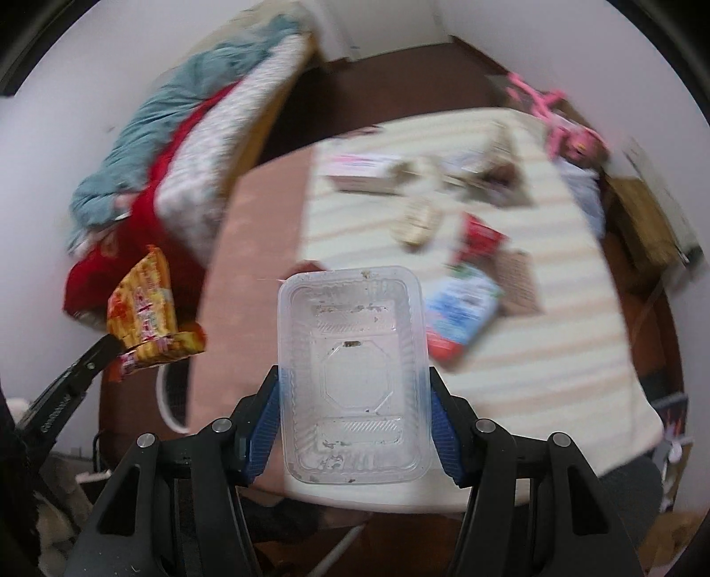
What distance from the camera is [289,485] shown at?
0.822ft

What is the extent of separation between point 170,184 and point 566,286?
33.23 inches

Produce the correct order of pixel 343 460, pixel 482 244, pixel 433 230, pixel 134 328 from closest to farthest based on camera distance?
pixel 343 460, pixel 134 328, pixel 482 244, pixel 433 230

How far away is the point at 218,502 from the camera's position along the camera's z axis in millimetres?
44

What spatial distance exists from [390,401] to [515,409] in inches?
6.73

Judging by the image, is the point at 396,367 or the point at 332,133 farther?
the point at 332,133

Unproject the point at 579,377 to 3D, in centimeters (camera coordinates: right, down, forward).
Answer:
(21.9, 7.3, 18.9)

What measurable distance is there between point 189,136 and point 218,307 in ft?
3.008

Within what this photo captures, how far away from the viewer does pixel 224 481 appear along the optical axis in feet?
0.167

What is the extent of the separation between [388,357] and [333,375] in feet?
0.088

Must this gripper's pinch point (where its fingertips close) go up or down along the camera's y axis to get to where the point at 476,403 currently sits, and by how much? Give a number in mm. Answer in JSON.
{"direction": "down", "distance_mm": 57}

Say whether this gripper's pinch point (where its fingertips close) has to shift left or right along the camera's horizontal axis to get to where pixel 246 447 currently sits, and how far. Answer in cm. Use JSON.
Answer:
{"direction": "left", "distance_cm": 3.2}

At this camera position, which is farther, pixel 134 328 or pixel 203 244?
pixel 203 244

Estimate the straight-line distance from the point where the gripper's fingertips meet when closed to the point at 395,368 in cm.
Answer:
2.1

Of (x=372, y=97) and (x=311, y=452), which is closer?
(x=311, y=452)

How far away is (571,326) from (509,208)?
15.7 centimetres

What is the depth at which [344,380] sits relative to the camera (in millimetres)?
122

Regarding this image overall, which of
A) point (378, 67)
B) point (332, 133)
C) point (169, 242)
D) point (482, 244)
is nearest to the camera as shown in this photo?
point (482, 244)

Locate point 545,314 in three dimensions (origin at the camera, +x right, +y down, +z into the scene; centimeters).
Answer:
(19.3, 1.3, 22.6)

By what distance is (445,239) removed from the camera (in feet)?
0.975

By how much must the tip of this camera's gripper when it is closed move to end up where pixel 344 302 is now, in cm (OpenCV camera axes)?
(-0.5, -3.6, 0.3)

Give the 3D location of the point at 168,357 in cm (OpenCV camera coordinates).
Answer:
(-14.0, 4.2, 17.2)

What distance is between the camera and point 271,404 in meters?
0.090

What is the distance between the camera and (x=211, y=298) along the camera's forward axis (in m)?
0.403

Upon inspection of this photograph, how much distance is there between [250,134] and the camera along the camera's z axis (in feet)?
2.245

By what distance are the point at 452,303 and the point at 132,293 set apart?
27.5cm

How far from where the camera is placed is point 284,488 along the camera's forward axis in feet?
0.826
